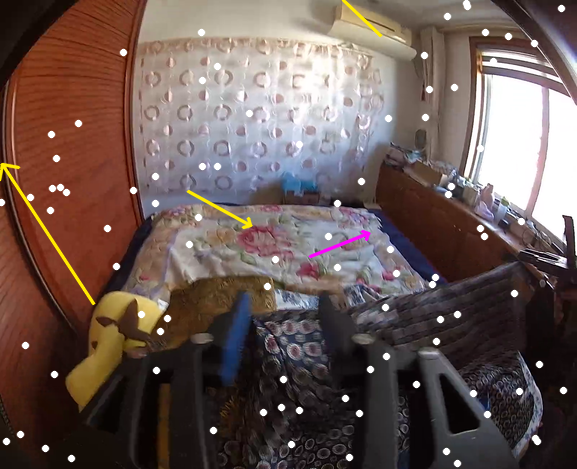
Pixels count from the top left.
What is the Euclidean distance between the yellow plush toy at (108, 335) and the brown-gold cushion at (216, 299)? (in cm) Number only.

23.4

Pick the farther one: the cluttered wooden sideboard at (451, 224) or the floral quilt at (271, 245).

cluttered wooden sideboard

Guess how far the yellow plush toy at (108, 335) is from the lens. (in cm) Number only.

27.7

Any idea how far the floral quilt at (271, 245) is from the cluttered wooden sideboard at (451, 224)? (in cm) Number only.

126.1

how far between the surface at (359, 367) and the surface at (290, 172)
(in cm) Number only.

190.3

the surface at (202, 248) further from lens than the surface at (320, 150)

no

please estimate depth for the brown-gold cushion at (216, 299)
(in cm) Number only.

29.1

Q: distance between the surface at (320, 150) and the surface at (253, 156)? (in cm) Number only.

57.5

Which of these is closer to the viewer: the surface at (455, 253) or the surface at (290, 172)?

surface at (455, 253)

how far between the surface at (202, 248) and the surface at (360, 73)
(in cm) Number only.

189.6

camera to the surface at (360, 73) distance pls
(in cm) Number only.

144.9

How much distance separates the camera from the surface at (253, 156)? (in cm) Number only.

172.7

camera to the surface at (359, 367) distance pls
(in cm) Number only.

6.3

